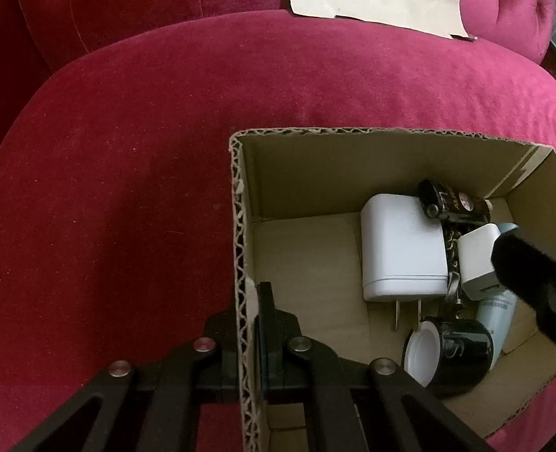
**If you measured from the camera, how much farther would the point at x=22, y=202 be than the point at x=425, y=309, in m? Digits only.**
0.029

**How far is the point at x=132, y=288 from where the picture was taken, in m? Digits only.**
0.129

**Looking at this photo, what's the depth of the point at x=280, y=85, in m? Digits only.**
0.197

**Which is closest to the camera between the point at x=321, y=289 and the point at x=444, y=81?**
point at x=321, y=289

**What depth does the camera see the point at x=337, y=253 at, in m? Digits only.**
0.138

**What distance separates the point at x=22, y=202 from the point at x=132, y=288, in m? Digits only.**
0.145

